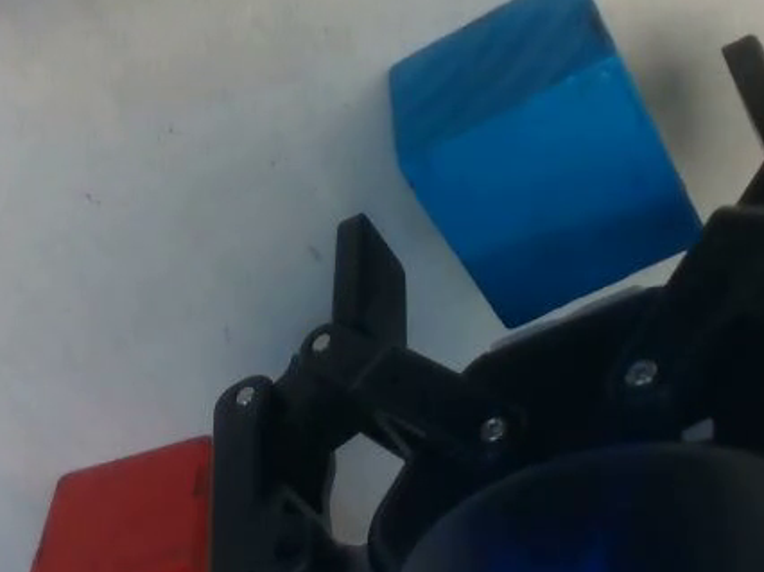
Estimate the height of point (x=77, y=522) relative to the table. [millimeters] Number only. 23
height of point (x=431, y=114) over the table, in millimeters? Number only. 38
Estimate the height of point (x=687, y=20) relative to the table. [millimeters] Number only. 0
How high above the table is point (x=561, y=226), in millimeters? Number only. 54
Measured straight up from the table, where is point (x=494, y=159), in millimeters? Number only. 53
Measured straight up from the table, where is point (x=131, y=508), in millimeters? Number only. 24
